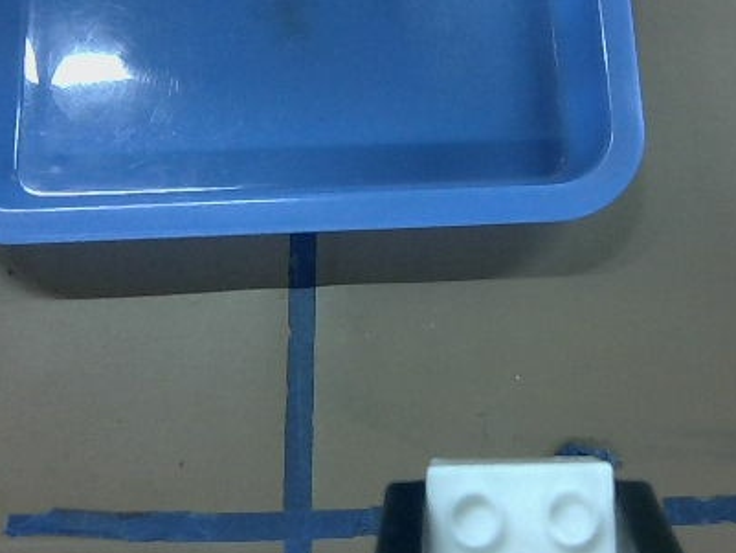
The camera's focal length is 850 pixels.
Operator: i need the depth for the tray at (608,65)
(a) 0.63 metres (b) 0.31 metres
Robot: (b)
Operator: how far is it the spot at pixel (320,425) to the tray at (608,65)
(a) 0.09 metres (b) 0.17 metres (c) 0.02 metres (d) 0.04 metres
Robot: (b)
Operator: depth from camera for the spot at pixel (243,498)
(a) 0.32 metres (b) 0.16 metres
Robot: (a)
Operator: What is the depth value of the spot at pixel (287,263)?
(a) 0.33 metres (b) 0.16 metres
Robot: (a)
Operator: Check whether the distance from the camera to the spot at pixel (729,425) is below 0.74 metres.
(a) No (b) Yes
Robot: (b)
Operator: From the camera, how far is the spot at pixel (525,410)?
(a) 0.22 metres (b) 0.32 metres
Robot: (b)
